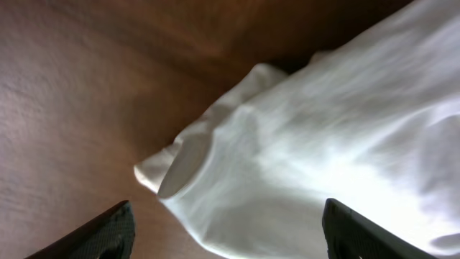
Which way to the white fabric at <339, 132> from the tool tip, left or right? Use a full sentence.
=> Measured against the claw, the white fabric at <339, 132> lies right.
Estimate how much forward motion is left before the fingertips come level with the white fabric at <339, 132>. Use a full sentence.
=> The gripper's remaining advance to be level with the white fabric at <339, 132> is 5.1 cm.
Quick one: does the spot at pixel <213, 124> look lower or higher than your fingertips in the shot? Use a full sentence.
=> The spot at pixel <213, 124> is higher in the shot.
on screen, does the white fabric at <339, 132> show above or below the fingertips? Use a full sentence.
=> In the photo, the white fabric at <339, 132> is above the fingertips.
